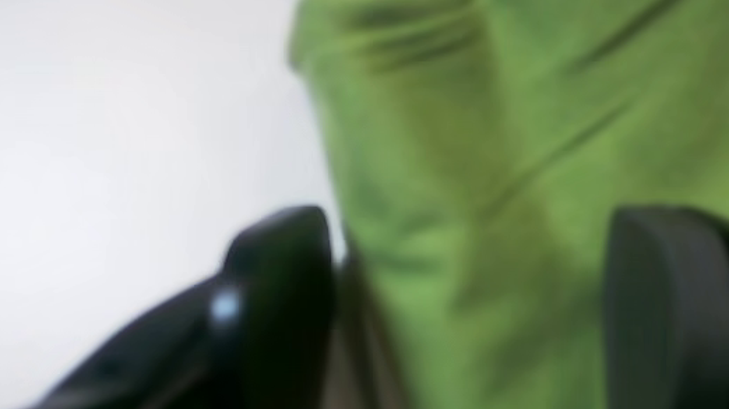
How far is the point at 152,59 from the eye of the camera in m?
0.130

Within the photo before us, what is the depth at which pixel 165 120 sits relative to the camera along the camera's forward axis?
0.126 m

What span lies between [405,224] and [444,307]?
0.54 inches

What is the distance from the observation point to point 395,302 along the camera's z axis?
0.110 meters

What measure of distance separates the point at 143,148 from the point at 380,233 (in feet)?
0.132

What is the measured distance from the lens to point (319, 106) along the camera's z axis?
0.403 feet

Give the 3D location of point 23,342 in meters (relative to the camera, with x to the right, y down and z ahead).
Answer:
(-0.049, 0.021, 0.118)

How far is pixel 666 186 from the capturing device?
0.385 ft

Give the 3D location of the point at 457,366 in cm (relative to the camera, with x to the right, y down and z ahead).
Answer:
(1.3, 2.3, 10.5)

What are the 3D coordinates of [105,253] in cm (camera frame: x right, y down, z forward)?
(-3.8, 0.8, 12.1)

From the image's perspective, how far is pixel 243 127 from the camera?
0.410 ft

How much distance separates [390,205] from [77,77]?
0.054 meters

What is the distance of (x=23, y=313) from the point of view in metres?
0.119

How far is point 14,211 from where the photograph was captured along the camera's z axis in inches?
4.86

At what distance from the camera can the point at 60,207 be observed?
0.404 feet
